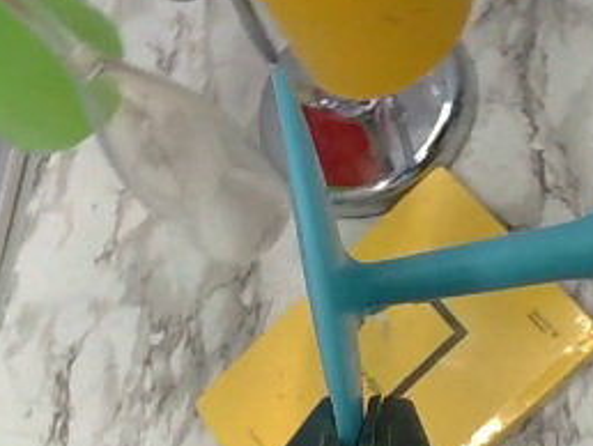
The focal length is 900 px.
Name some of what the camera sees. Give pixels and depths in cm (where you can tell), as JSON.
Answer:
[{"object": "wine glass rack", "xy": [440, 113]}, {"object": "yellow booklet", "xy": [421, 355], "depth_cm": 50.8}]

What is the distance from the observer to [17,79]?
415 millimetres

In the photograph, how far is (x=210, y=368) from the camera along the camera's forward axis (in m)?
0.59

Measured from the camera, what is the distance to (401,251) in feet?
1.76

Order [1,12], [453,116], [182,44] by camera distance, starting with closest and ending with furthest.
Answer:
[1,12] → [453,116] → [182,44]

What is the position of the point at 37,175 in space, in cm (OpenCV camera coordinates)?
(-19.5, -3.4, 72.3)

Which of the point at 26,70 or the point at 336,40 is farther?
the point at 26,70

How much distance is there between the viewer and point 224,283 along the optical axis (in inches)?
23.93

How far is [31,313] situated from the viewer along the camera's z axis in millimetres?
683

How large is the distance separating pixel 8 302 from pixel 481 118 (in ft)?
1.24

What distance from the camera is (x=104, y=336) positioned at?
0.64 metres

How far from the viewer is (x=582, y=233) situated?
149 millimetres

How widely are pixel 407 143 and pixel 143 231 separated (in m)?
0.21

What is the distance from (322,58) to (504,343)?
20.8 centimetres

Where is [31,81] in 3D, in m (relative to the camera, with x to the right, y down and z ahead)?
(-0.115, -0.061, 0.419)

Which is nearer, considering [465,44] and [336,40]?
[336,40]

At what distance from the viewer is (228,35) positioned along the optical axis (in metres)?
0.68

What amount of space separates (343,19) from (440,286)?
0.21 m
